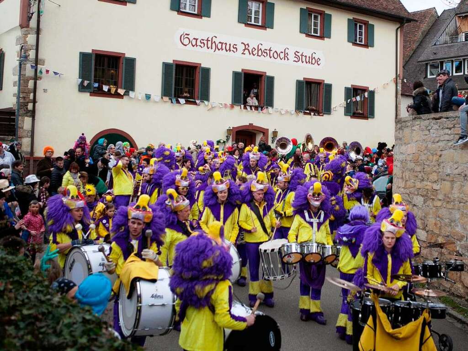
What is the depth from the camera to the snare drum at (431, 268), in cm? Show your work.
Opposite edges: (421, 268), (442, 268)
Actual size across the view ≈ 24.2 cm
Size in pixels = 442 − 421 = 21 px
Focal length ≈ 550 px
Depth = focal length × actual size / size in pixels = 550 × 24.2 / 21 = 633.8 cm
